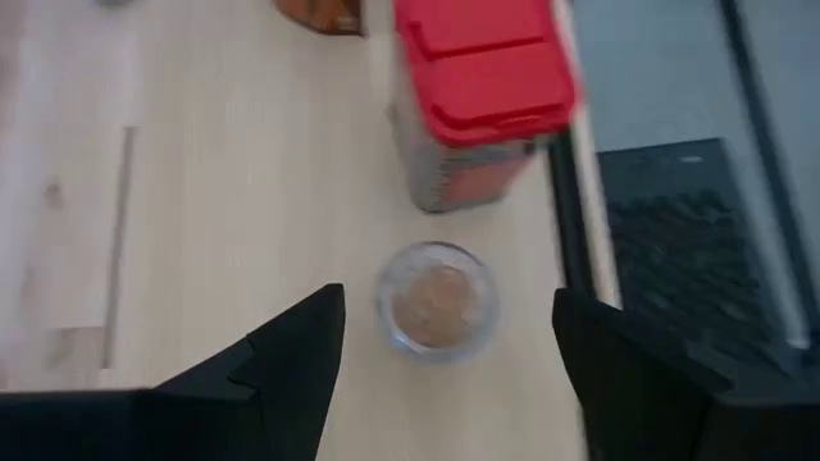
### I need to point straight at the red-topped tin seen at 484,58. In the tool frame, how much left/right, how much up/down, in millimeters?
right 11 millimeters and up 61 millimeters

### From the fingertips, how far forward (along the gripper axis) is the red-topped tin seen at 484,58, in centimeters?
3.5 centimeters

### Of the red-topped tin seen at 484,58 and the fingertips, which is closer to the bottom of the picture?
the fingertips

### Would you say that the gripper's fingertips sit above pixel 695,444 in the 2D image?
yes

